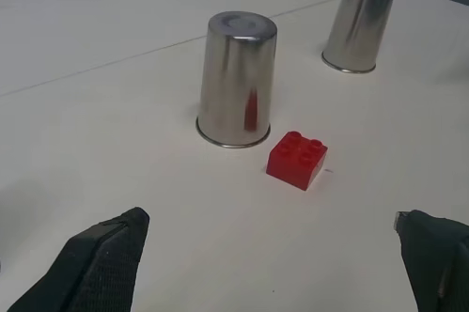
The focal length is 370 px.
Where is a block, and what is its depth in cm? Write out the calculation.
Position in the image: (295, 161)
Edges: (273, 148), (319, 169)
Size in the image = √((319 − 273)² + (169 − 148)²) = 51 px
Actual size ≈ 3.4 cm
Distance = focal length × actual size ÷ size in the image = 370 × 3.4 ÷ 51 = 24.7 cm
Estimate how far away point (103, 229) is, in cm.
8.2
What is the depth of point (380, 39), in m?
0.38
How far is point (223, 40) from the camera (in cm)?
23.0
